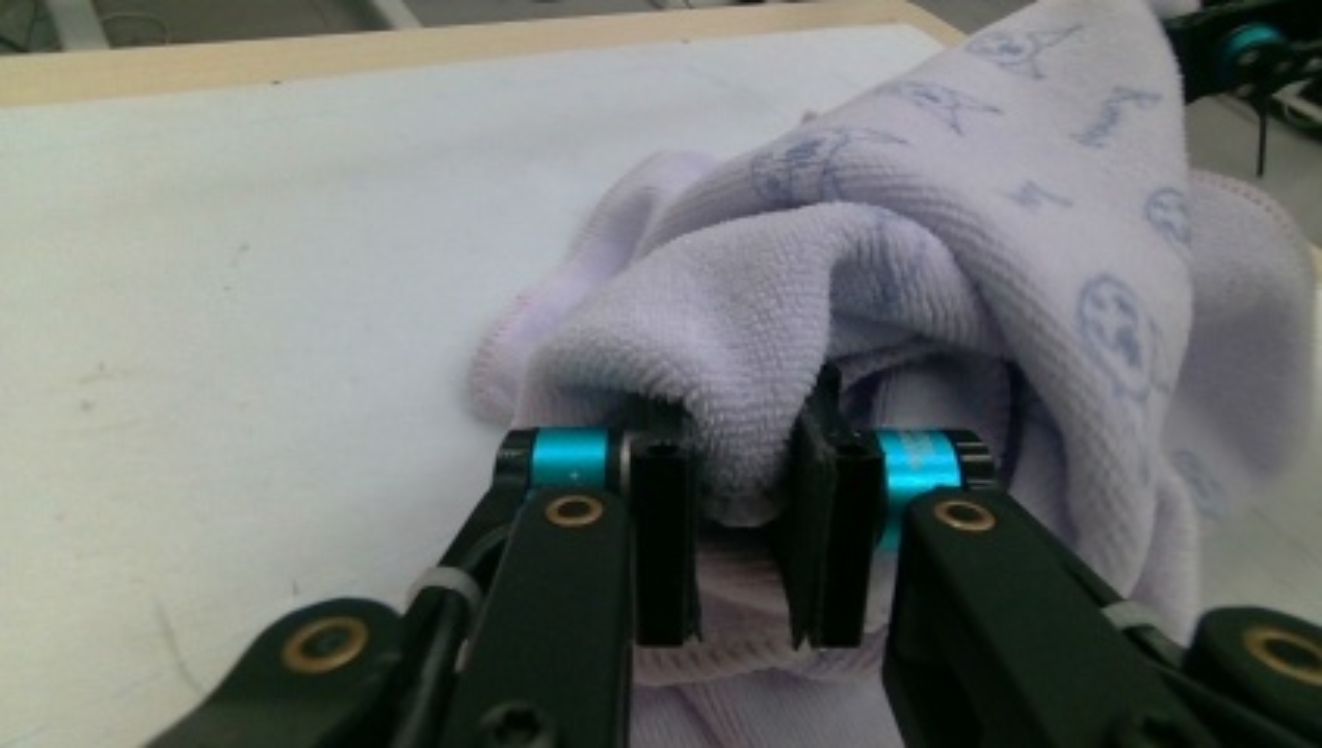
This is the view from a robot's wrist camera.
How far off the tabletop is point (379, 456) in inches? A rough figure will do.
0 inches

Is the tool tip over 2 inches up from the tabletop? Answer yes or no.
Yes

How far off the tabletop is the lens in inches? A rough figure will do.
6 inches

